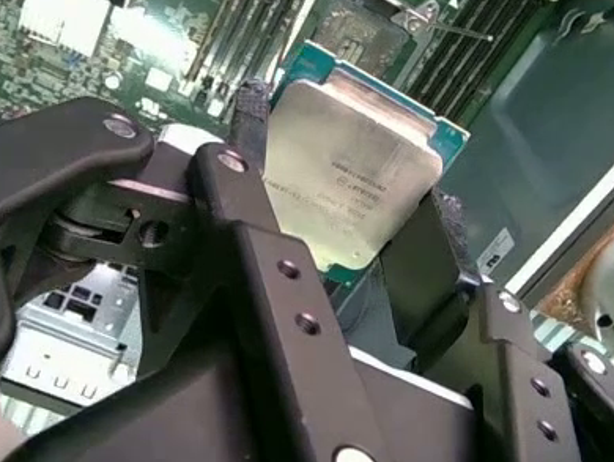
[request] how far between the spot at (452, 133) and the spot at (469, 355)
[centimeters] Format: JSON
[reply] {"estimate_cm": 5.8}
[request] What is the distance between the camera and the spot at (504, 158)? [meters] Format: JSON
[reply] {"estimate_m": 0.348}
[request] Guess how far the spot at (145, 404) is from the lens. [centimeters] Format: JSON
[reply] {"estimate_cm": 6.5}
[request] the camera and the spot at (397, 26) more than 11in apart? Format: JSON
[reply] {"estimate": true}
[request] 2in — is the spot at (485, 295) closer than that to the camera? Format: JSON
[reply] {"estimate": false}
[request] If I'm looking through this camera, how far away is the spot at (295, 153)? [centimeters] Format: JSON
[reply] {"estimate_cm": 14.2}
